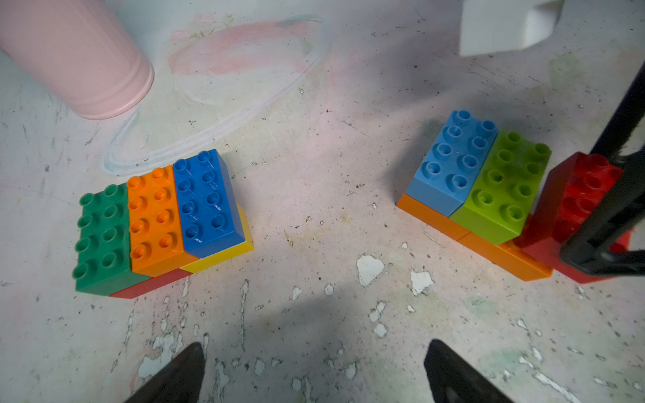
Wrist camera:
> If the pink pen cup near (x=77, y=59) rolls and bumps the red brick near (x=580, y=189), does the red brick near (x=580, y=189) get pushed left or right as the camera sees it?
right
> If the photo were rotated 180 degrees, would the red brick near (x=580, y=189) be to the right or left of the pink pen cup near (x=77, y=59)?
left
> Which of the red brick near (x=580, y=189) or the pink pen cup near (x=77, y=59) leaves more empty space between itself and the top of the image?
the red brick
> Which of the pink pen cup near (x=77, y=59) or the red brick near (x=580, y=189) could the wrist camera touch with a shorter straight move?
the red brick
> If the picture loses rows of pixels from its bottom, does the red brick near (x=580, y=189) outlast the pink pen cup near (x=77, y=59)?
no
